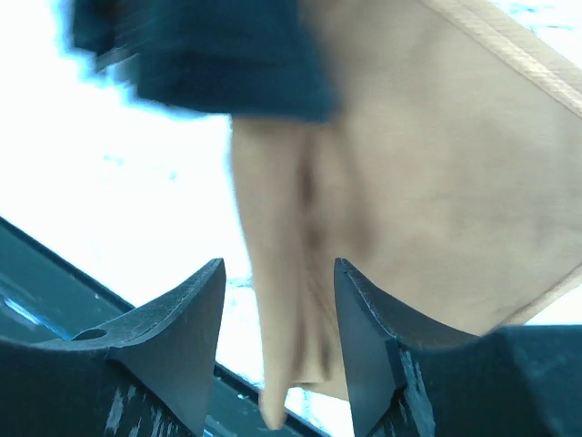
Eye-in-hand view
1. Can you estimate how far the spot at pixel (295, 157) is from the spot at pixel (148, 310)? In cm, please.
My estimate is 12.5 centimeters.
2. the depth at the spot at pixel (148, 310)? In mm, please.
The camera is 92 millimeters from the spot at pixel (148, 310).
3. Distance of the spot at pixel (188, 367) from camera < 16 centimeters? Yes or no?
yes
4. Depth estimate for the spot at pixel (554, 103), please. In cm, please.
The spot at pixel (554, 103) sits about 15.6 centimeters away.
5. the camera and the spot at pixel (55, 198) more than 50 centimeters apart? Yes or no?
no
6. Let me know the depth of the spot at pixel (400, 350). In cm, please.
It's 5.8 centimeters away.
